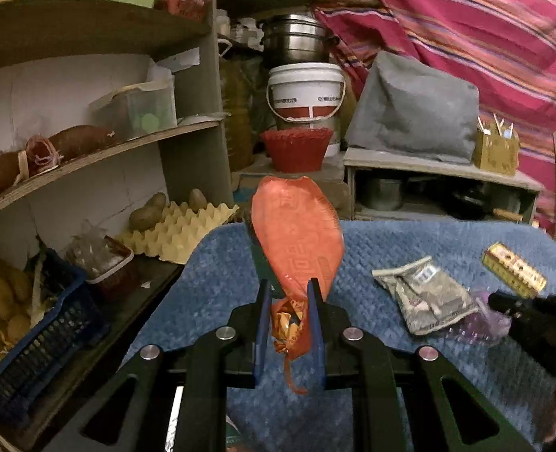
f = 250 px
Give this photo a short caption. A gripper reaches over a cluttered kitchen counter with shelves and containers.
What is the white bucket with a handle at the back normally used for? It is normally used for holding or carrying things such as liquids or dry goods.
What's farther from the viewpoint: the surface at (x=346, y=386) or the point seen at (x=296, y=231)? The point seen at (x=296, y=231).
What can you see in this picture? You see dark gripper fingers and a reddish-orange item in front of a speckled blue counter, with packets lying on it, shelves on the left, and a bucket, pots and striped red cloth at the back.
